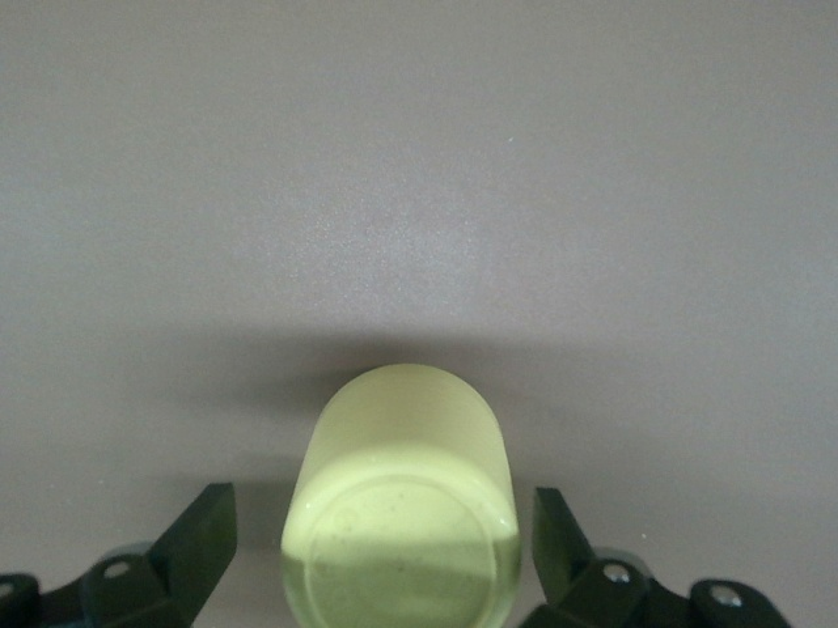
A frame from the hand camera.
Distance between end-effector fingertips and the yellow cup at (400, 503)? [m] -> Around 0.054 meters, I'd say.
